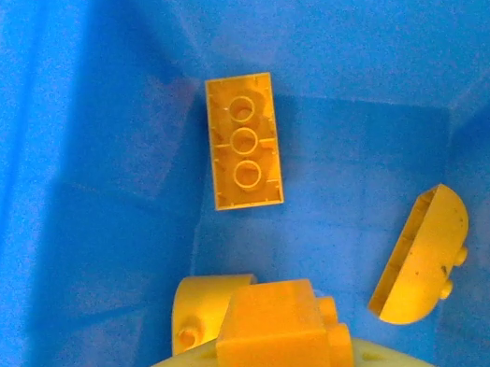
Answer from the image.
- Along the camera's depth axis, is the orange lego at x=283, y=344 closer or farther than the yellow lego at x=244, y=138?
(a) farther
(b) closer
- b
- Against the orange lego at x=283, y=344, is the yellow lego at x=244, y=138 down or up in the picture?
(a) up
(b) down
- a
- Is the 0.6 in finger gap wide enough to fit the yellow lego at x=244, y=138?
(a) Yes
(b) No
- b
